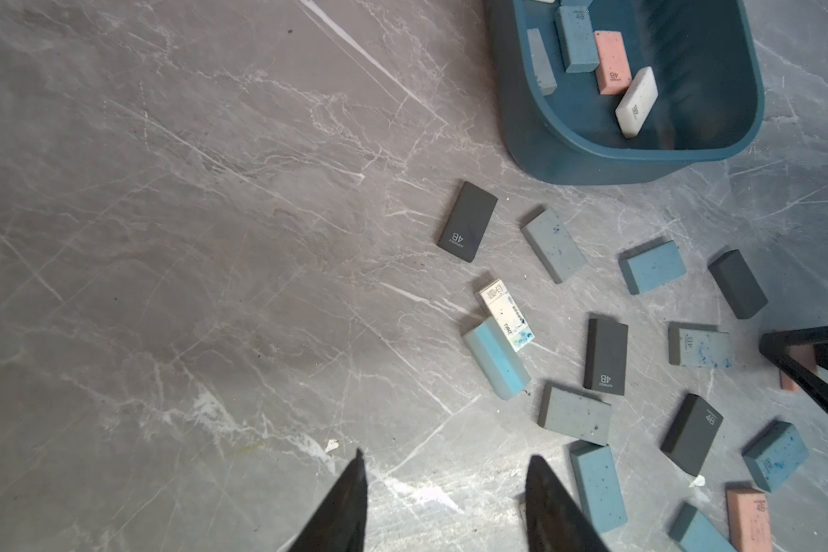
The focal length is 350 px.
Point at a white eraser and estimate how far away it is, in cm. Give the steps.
Pixel: (634, 106)
Endpoints: (621, 131), (653, 73)
Apparent size = √((653 − 621)² + (131 − 73)²) = 66 px
Actual size ≈ 4.9 cm
Depth = focal length × actual size ÷ apparent size = 350 × 4.9 ÷ 66 = 26.0 cm
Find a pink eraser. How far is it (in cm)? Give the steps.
Pixel: (614, 73)
Endpoints: (605, 31), (617, 94)
Apparent size = √((617 − 605)² + (94 − 31)²) = 64 px
Actual size ≈ 4.8 cm
Depth = focal length × actual size ÷ apparent size = 350 × 4.8 ÷ 64 = 26.2 cm
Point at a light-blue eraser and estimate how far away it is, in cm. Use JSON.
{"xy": [693, 533], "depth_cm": 22.5}
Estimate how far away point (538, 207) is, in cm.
24.9
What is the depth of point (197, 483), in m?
0.181
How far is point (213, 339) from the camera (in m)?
0.193
